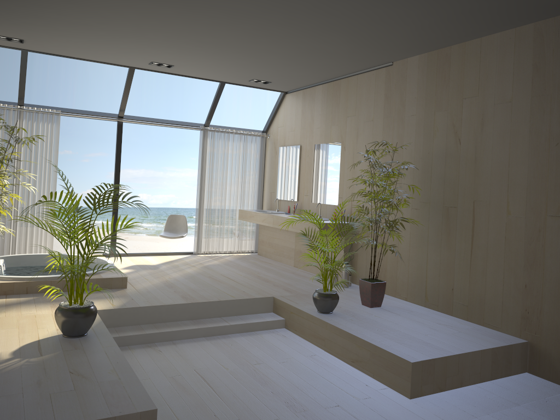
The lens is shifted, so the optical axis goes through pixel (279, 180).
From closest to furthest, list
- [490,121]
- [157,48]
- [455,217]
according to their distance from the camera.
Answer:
[490,121] < [455,217] < [157,48]

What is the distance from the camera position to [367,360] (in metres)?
3.88

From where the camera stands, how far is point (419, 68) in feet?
17.7

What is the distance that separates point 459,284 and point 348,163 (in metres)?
2.24

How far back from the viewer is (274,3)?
161 inches

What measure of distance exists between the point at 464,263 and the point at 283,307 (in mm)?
1871

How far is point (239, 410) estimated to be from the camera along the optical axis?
10.4 feet

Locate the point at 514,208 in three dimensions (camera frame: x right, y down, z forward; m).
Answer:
(2.09, 0.25, 4.31)

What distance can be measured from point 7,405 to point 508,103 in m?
4.40

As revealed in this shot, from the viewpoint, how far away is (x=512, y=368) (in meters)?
4.03

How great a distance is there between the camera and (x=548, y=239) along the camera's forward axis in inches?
158

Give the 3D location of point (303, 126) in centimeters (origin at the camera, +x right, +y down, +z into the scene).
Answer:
(36, -85, 748)

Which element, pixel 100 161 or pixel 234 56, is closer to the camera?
pixel 234 56

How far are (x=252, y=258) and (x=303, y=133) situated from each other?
218cm

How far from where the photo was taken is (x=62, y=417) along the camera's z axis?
2420 mm

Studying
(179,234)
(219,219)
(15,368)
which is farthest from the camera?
(219,219)

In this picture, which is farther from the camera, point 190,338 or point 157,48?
point 157,48

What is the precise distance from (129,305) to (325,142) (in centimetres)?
359

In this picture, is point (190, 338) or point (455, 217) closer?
point (190, 338)

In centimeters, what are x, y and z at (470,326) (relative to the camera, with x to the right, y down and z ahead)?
(177, 135, 449)

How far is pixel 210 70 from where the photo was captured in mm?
6708

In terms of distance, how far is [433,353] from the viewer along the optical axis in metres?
3.70

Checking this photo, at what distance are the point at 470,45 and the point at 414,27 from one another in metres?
0.72
